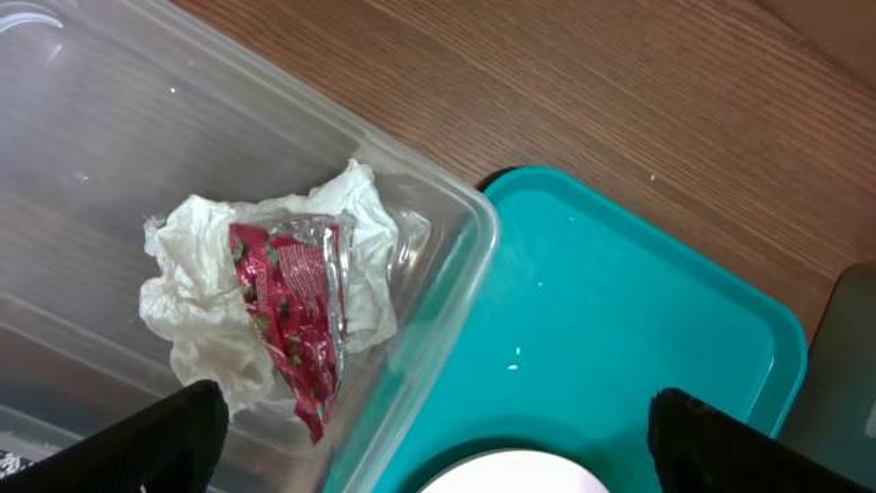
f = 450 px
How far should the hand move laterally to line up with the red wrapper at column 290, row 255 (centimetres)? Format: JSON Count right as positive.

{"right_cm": -7.9}

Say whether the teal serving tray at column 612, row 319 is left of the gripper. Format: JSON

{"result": false}

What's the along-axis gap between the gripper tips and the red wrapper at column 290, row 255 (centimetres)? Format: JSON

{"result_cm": 14.0}

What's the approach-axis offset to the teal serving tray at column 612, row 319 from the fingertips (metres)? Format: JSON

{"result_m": 0.207}

